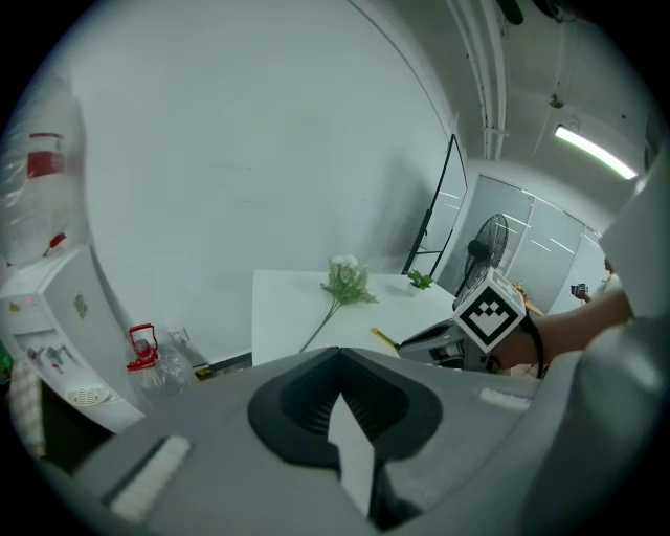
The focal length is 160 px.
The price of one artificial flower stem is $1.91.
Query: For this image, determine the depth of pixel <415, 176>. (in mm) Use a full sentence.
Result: Looking through the camera, pixel <415, 176> is about 1152 mm away.
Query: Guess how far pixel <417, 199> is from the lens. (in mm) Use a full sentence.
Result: In this image, the depth of pixel <417, 199> is roughly 1349 mm.
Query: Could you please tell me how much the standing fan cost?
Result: Sorry, the photo can't tell me that.
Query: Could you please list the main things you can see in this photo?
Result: Artificial flower, table, fan, water dispenser, marker cube, gripper
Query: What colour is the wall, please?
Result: White
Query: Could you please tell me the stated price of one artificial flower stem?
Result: One artificial flower stem is priced at $1.91.
